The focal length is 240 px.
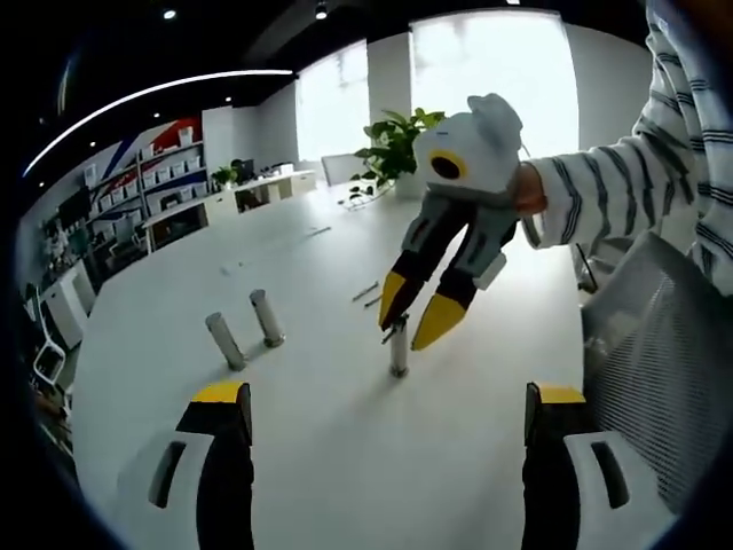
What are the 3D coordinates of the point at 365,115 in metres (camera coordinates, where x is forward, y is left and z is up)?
(2.717, 0.241, 2.214)

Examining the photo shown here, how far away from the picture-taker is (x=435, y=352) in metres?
0.24

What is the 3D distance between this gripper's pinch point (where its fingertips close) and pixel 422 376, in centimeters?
11.0

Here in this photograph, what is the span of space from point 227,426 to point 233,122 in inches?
233.53

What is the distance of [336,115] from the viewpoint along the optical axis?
9.812 feet

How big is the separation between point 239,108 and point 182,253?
5.45 meters

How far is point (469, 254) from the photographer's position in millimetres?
179

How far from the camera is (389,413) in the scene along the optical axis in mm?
182

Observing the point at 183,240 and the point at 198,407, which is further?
the point at 183,240

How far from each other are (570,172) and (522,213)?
0.08m

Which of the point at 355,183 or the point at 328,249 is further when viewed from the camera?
the point at 355,183

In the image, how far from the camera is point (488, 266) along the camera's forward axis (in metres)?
0.17

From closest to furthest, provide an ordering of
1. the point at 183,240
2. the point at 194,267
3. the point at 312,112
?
the point at 194,267 < the point at 183,240 < the point at 312,112

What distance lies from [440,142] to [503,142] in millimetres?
46

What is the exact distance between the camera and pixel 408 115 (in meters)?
2.28

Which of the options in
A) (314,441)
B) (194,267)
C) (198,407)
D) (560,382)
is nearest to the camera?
(198,407)

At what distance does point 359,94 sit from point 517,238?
328.8 cm

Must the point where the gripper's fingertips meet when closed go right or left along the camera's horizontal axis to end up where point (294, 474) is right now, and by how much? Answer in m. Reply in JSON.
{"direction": "left", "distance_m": 0.070}

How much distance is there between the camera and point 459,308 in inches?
6.79

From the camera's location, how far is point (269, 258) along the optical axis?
465 mm

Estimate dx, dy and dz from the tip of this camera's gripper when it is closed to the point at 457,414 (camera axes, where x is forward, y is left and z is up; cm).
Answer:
(6.0, -5.8, -5.4)

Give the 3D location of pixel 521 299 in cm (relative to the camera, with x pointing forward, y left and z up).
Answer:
(30.8, -19.7, -2.8)

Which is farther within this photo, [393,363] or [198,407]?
[393,363]

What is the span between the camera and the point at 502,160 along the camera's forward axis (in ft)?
0.46

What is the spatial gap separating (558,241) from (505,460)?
8.39 inches

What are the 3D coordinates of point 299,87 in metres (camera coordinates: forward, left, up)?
(3.108, 1.492, 3.407)

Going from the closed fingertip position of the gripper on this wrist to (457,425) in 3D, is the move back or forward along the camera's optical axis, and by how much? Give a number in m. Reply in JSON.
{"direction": "forward", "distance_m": 0.051}
